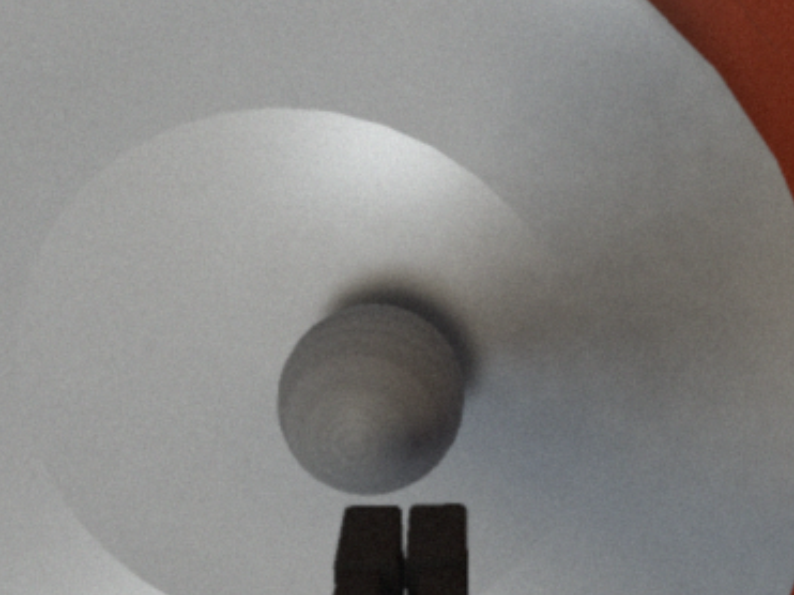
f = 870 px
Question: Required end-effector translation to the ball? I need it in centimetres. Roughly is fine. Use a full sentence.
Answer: Relative to the gripper's fingertips, the ball is positioned 1 cm left, 1 cm up and 3 cm forward.

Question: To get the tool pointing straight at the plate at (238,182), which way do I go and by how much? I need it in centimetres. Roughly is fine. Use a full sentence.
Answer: The horizontal and vertical correction to target the plate is 4 cm left and 4 cm up.

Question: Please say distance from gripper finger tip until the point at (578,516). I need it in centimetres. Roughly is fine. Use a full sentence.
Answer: The distance separating the point at (578,516) from the fingertips is 9 cm.

